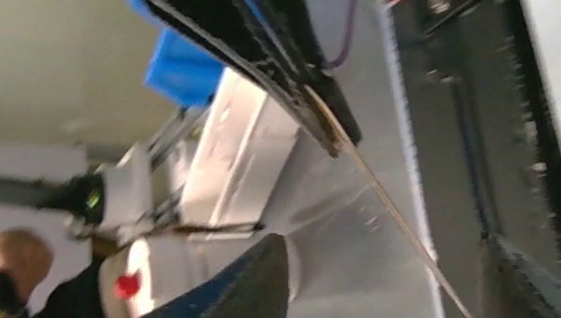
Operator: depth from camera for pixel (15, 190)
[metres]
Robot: 1.039
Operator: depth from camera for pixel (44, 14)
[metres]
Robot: 1.626
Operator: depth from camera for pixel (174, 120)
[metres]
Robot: 0.939
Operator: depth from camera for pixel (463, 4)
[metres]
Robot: 0.427
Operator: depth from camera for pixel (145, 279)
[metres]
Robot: 0.581
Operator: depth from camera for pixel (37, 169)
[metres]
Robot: 2.123
